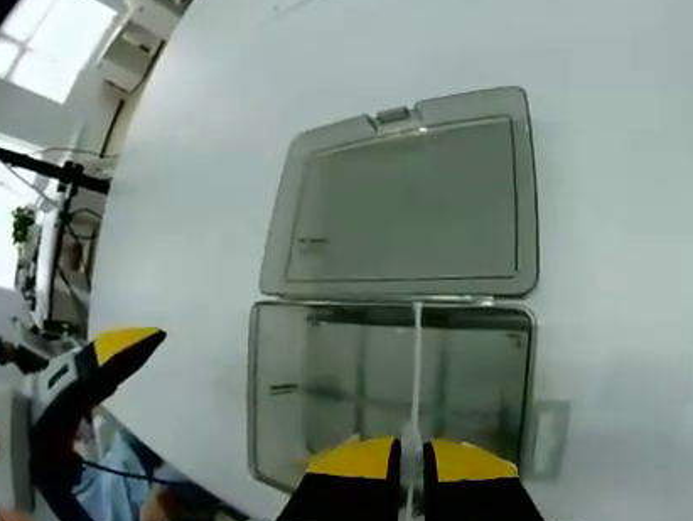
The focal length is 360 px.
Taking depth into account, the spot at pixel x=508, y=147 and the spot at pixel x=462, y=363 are 11.8 centimetres apart.
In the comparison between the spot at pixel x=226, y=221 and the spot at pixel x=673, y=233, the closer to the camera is the spot at pixel x=673, y=233.
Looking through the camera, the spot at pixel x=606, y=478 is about 12.0 centimetres away.
